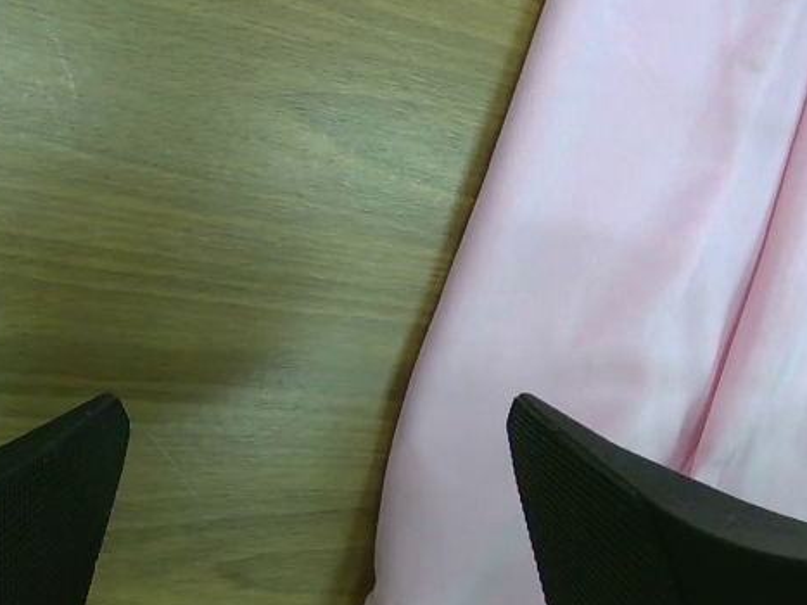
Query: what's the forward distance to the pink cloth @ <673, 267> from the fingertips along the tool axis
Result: 92 mm
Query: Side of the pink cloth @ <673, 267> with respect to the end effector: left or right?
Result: right
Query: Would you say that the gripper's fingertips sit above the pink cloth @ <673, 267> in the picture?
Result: no
